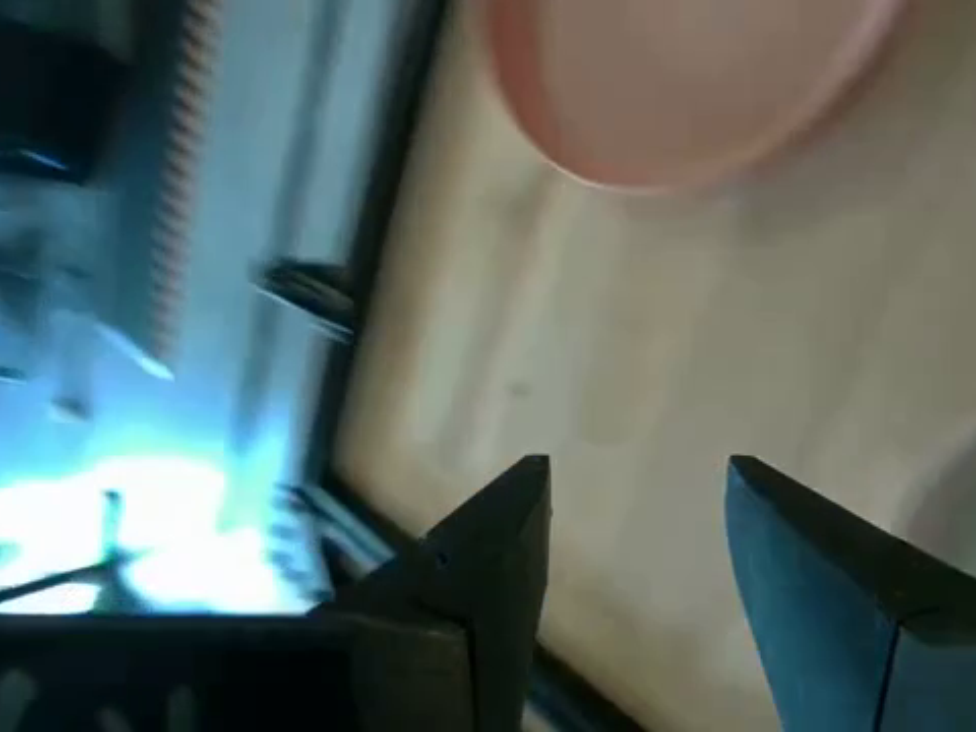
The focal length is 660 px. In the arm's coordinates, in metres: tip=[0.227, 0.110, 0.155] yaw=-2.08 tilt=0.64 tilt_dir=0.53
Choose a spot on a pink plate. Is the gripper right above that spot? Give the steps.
Pink plate: at (659, 90)
Going straight down, the gripper lands at: (853, 403)
Gap right in the image ≈ -0.079 m
Gap up in the image ≈ 0.133 m
Image right, in the arm's axes = (cos(yaw), sin(yaw)) = (cos(-2.08), sin(-2.08)) = (-0.487, -0.873)
Image up, in the arm's axes = (-sin(yaw), cos(yaw)) = (0.873, -0.487)
Move = gap right * image right + gap up * image up = -0.079 * (-0.487, -0.873) + 0.133 * (0.873, -0.487) = (0.155, 0.004) m
Goal = tip + move = (0.227, 0.110) + (0.155, 0.004) = (0.382, 0.114) m
Distance to move = sqrt(0.155^2 + 0.004^2) = 0.155 m
Lined up (within 0.02 m)? 0.155 >= 0.02, so no
